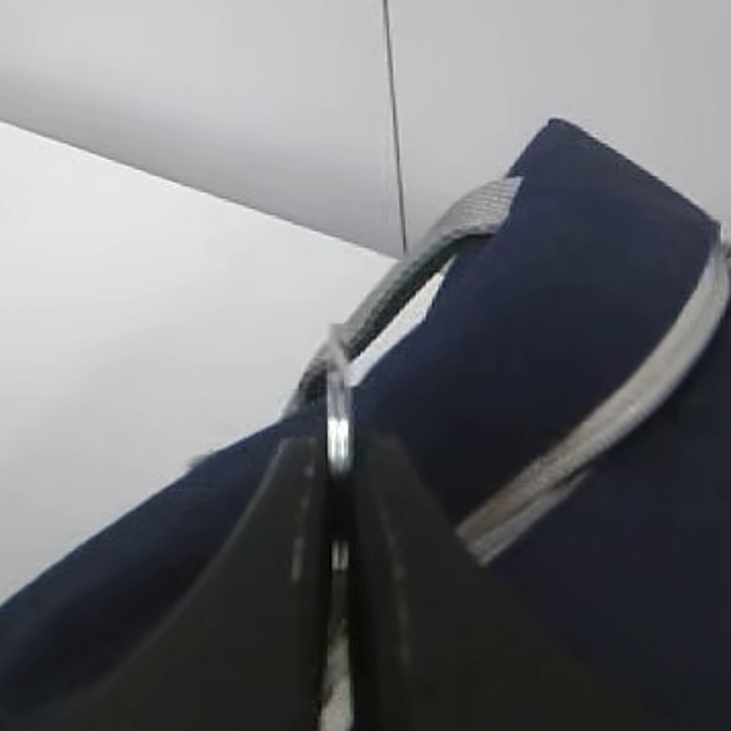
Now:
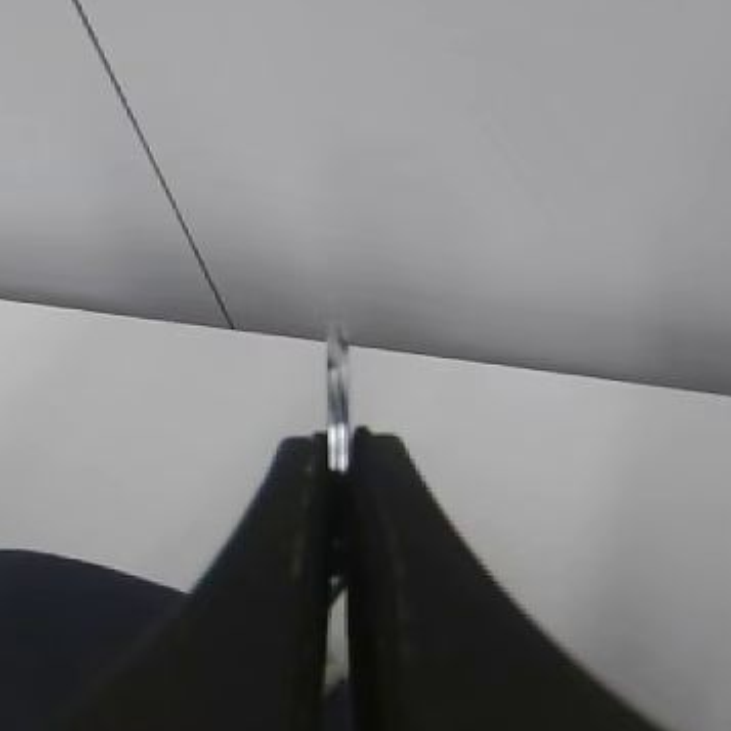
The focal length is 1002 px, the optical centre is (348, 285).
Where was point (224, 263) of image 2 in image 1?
[424, 222]
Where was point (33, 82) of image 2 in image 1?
[312, 24]
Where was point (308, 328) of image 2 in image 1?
hidden
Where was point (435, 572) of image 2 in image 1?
on the gripper
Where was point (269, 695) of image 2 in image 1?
on the gripper
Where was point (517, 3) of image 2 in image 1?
out of view
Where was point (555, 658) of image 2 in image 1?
on the gripper
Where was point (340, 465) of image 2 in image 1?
on the gripper
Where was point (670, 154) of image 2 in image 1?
out of view
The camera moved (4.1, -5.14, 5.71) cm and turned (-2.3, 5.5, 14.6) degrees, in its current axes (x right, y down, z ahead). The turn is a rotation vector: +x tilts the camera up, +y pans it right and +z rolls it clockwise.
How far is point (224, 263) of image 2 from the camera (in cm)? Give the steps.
Same point in image 1: (424, 222)
Lens distortion: small
Corrected for the turn = (424, 222) rotated by (2.3, -5.5, -14.6) degrees = (305, 177)
Disparity in y = 177 - 263 = -86 px
Pixels from centre = 177 - 285 = -108 px
Depth = (focal length * move down - pixels from centre * move ahead) / disparity = (1002 * (-5.14) - (-108) * 5.71) / (-86) = (-5150.28 - (-616.68)) / (-86) = -4533.6 / (-86) = 52.7 cm
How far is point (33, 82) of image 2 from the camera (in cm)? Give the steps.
Same point in image 1: (312, 24)
Lens distortion: small
Corrected for the turn = (312, 24) rotated by (2.3, -5.5, -14.6) degrees = (144, 8)
Disparity in x = 144 - 33 = 111 px
Pixels from centre = 144 - 348 = -204 px
Depth = (focal length * move right - pixels from centre * move ahead) / disparity = (1002 * 4.1 - (-204) * 5.71) / 111 = (4108.2 - (-1164.84)) / 111 = 5273.04 / 111 = 47.5 cm
